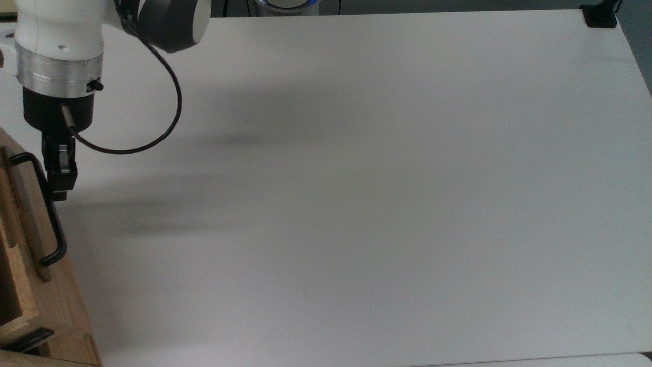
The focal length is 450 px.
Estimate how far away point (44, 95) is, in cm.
51.9
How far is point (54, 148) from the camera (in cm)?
54.5
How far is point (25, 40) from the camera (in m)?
0.47
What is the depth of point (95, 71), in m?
0.52
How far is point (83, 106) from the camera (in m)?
0.54
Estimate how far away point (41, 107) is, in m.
0.52
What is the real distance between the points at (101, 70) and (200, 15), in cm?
13.2
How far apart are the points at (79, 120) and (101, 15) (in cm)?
13.2
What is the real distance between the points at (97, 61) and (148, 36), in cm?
6.6
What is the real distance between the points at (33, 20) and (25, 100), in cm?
10.6
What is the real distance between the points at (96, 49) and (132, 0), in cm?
6.9
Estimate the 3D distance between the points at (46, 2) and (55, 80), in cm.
8.4
